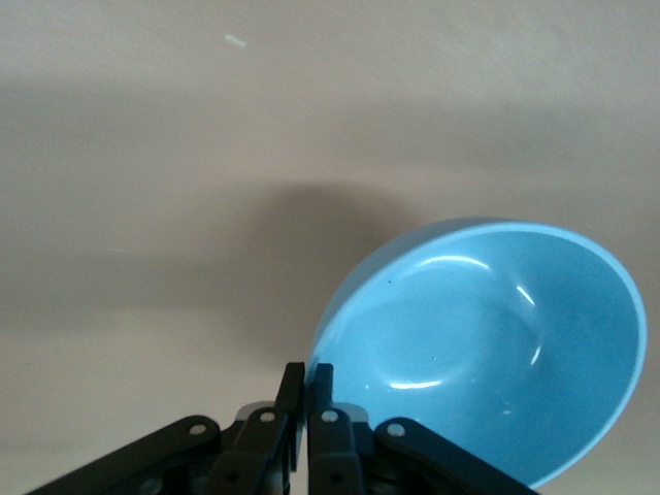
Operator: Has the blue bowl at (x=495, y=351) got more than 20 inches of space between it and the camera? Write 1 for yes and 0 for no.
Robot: 0
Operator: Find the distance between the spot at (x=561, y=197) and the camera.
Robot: 24.4 centimeters
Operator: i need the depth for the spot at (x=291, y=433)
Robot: 12.5 centimeters
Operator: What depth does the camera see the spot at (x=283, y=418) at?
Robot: 11.9 centimeters
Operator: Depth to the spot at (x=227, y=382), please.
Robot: 27.4 centimeters
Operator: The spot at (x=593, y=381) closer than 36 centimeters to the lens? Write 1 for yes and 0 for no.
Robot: 1
